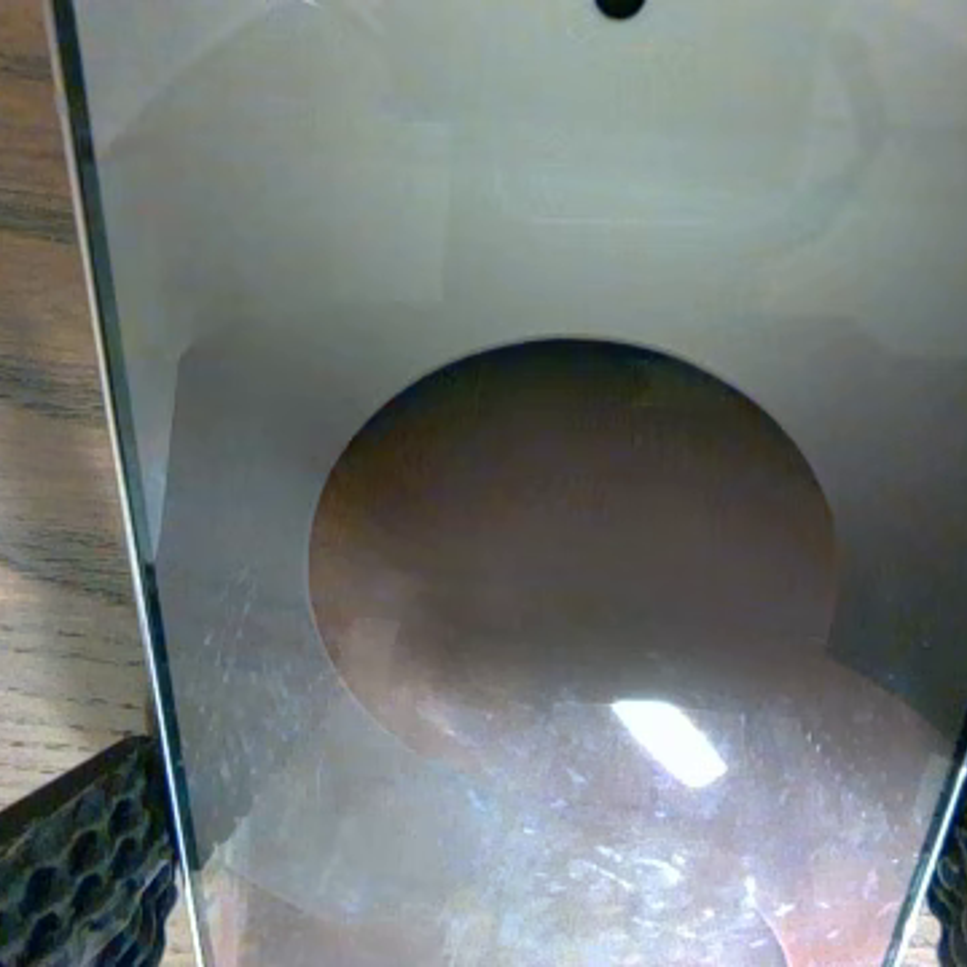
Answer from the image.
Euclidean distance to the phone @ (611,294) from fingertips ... 0.056 metres
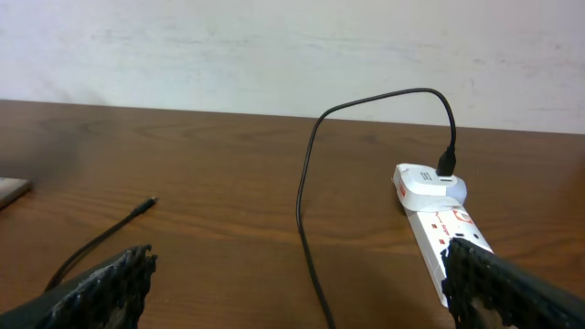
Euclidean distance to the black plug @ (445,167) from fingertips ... 0.314 metres
